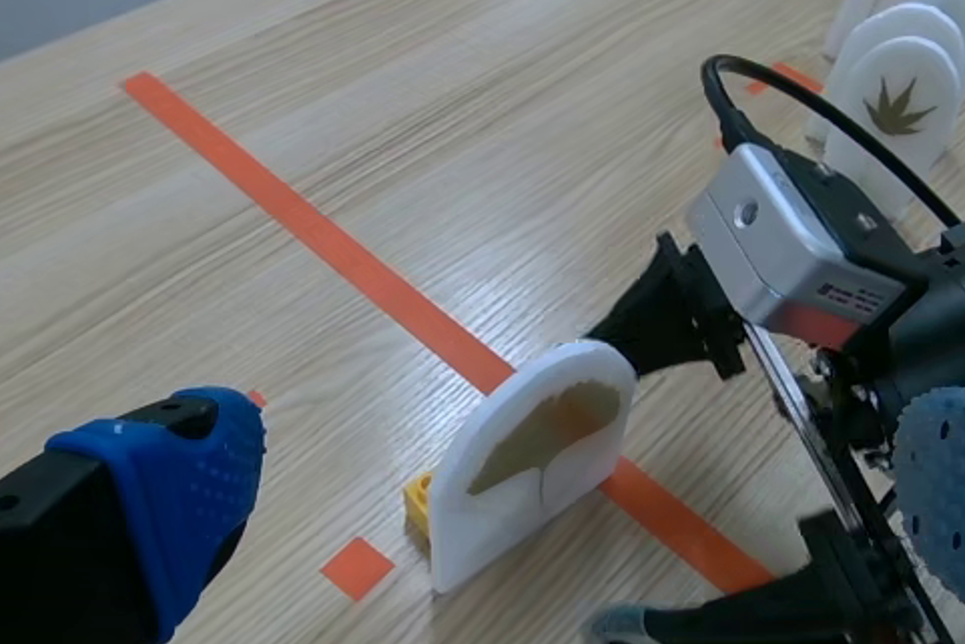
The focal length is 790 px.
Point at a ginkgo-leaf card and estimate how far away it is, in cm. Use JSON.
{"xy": [540, 444], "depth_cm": 27.0}
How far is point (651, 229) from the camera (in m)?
0.421
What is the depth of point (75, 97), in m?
0.451
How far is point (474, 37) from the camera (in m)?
0.510
